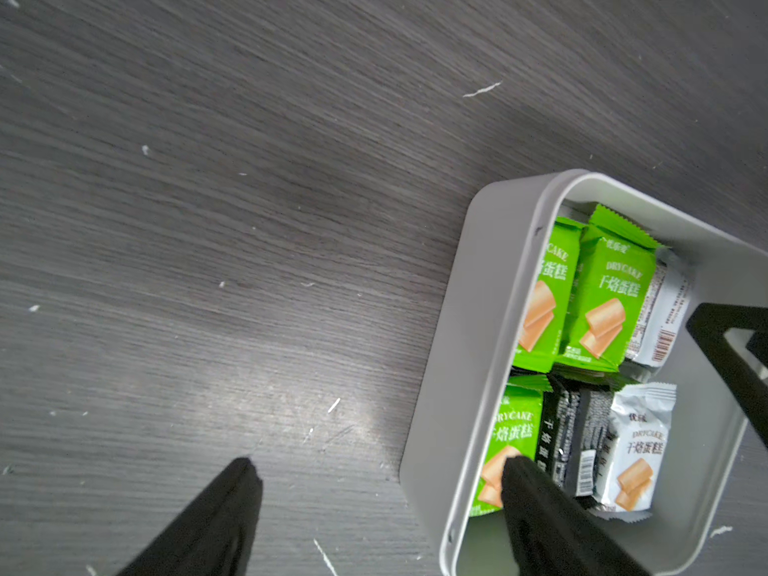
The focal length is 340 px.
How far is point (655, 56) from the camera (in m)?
0.205
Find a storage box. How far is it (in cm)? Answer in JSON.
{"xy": [513, 210], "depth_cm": 14.7}
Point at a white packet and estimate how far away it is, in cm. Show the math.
Pixel: (640, 418)
Opposite edges: (616, 517), (649, 383)
Span in pixels = √((649 − 616)² + (517 − 383)²) = 138 px
True span ≈ 8.2 cm
Depth = focal length × true span ÷ span in pixels = 340 × 8.2 ÷ 138 = 20.2 cm
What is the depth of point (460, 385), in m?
0.159
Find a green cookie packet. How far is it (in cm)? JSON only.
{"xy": [540, 335], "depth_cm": 16.7}
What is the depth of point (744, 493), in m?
0.327
